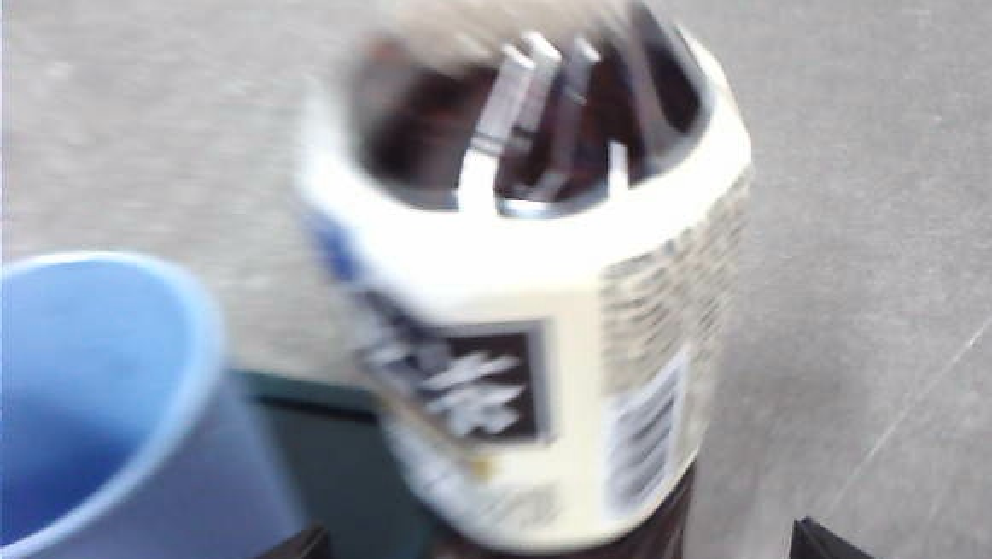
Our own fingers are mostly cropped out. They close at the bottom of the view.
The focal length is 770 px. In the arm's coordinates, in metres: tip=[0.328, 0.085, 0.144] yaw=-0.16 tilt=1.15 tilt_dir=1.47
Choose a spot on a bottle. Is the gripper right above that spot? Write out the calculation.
Bottle: at (525, 170)
Spot straight below the gripper: (566, 548)
Error right in the picture ≈ 0.003 m
Error up in the picture ≈ 0.009 m
Picture right, in the arm's axes = (cos(yaw), sin(yaw)) = (cos(-0.16), sin(-0.16)) = (0.987, -0.159)
Picture up, in the arm's axes = (-sin(yaw), cos(yaw)) = (0.159, 0.987)
Move = error right * picture right + error up * picture up = 0.003 * (0.987, -0.159) + 0.009 * (0.159, 0.987) = (0.004, 0.008) m
Goal = tip + move = (0.328, 0.085) + (0.004, 0.008) = (0.332, 0.093) m
Distance to move = sqrt(0.004^2 + 0.008^2) = 0.009 m
Lined up (within 0.02 m)? 0.009 < 0.02, so yes
